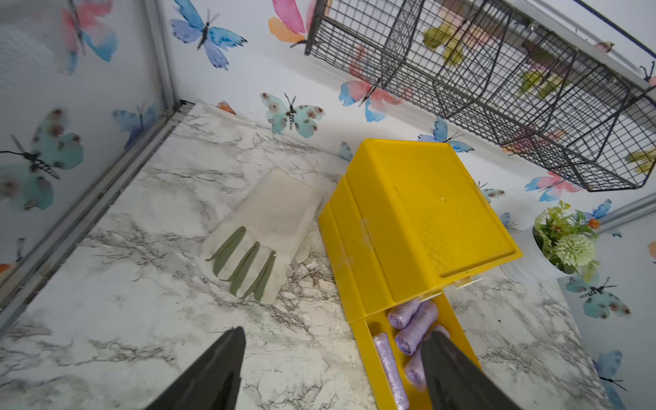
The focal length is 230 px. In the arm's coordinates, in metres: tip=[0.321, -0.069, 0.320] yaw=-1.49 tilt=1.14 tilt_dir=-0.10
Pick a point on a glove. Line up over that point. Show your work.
Glove: pixel (249, 249)
Going straight down, the gripper lands at: (250, 374)
Offset right in the picture ≈ -0.037 m
Offset up in the picture ≈ 0.170 m
Picture right, in the arm's axes = (cos(yaw), sin(yaw)) = (cos(-1.49), sin(-1.49)) = (0.081, -0.997)
Picture up, in the arm's axes = (-sin(yaw), cos(yaw)) = (0.997, 0.081)
Move = offset right * picture right + offset up * picture up = -0.037 * (0.081, -0.997) + 0.170 * (0.997, 0.081) = (0.166, 0.051) m
New position = tip + move = (0.321, -0.069) + (0.166, 0.051) = (0.487, -0.018) m
Length of the move = sqrt(0.166^2 + 0.051^2) = 0.174 m
Lined up before moving (within 0.02 m)? 0.174 >= 0.02, so no
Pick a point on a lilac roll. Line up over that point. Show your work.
Lilac roll: pixel (408, 338)
Going straight down, the gripper lands at: (250, 374)
Offset right in the picture ≈ 0.246 m
Offset up in the picture ≈ 0.051 m
Picture right, in the arm's axes = (cos(yaw), sin(yaw)) = (cos(-1.49), sin(-1.49)) = (0.081, -0.997)
Picture up, in the arm's axes = (-sin(yaw), cos(yaw)) = (0.997, 0.081)
Move = offset right * picture right + offset up * picture up = 0.246 * (0.081, -0.997) + 0.051 * (0.997, 0.081) = (0.071, -0.241) m
New position = tip + move = (0.321, -0.069) + (0.071, -0.241) = (0.392, -0.310) m
Length of the move = sqrt(0.071^2 + (-0.241)^2) = 0.251 m
Lined up before moving (within 0.02 m)? 0.251 >= 0.02, so no
